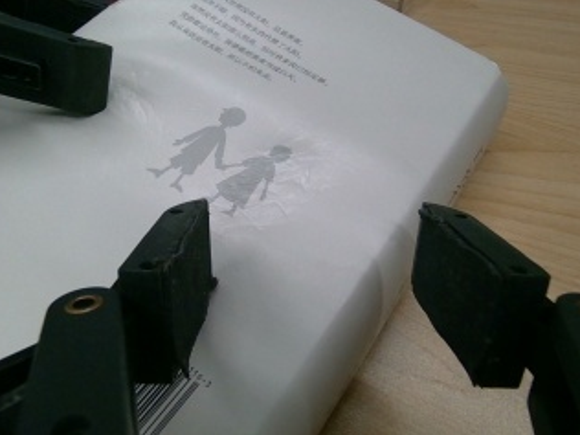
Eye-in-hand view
Of the cover located at <305, 109> and pixel <573, 417>, the camera is closer to pixel <573, 417>.
The vector from the cover located at <305, 109> to pixel <388, 362> has a length of 9.4 cm.
The camera sees pixel <410, 166> at a depth of 13.1 cm.
Looking at pixel <435, 285> and pixel <344, 417>, the one further back is pixel <344, 417>.
The Euclidean distance from pixel <573, 417> to pixel <294, 197> measures 8.1 cm.
